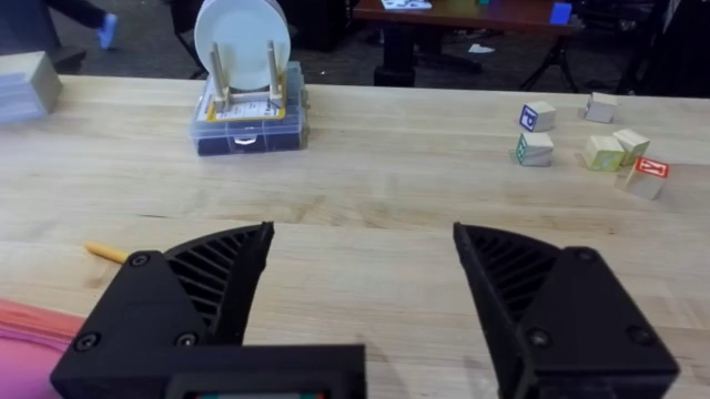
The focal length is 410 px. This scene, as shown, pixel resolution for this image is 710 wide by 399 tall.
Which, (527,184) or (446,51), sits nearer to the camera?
(527,184)

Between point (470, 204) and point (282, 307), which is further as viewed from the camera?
point (470, 204)

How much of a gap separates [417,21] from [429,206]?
3.819 ft

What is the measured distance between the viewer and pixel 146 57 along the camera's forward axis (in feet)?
8.98

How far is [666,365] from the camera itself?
9.6 cm

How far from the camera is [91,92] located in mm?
628

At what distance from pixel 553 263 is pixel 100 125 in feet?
1.97

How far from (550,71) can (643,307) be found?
99.05 inches

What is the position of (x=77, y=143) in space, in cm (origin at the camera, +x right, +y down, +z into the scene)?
(-36.2, -6.4, 51.8)

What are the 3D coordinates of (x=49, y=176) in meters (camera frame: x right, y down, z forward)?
(-0.357, -0.019, 0.465)

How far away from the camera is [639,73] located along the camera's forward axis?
1.95 meters

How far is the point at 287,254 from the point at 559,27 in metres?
1.34

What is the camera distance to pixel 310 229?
0.40 m

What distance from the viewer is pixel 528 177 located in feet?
1.53

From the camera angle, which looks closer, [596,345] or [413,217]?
[596,345]

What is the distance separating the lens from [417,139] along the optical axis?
0.53 m

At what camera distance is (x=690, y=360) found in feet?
0.98
